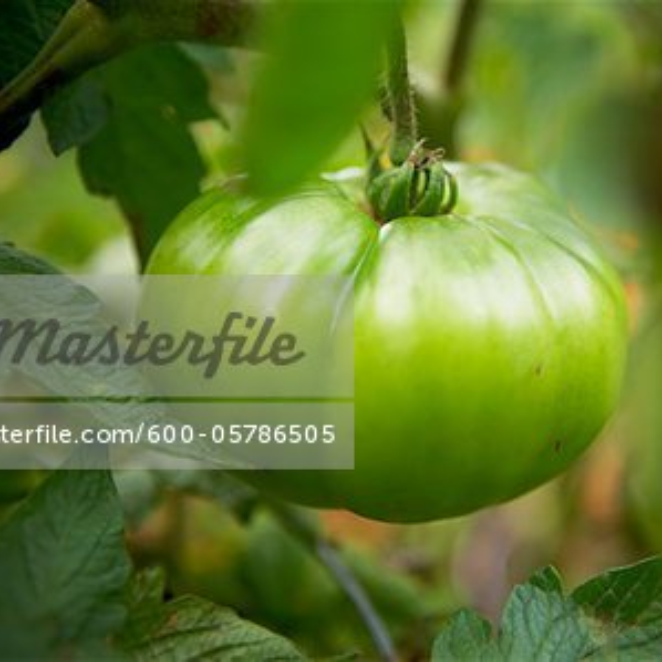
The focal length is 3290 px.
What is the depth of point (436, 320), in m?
0.567
